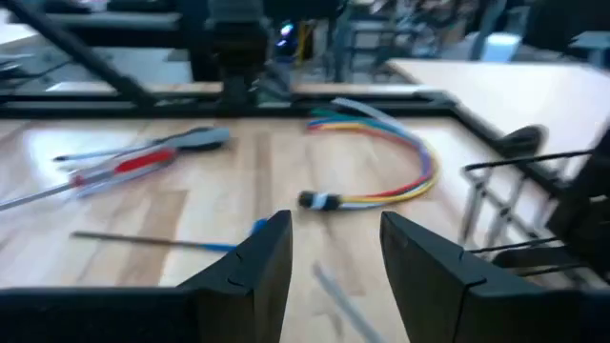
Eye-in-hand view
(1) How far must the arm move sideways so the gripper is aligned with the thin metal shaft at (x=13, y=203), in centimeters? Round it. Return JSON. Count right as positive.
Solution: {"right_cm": -30}
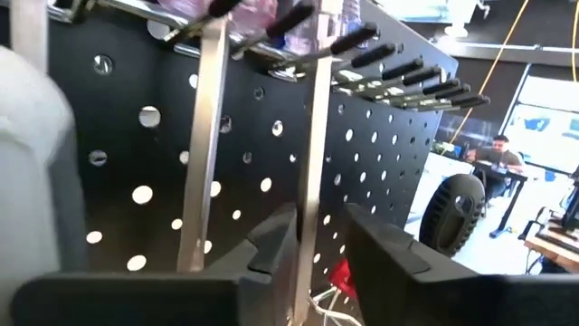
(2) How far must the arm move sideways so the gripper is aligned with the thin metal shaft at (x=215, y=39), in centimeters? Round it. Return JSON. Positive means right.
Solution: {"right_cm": -3}
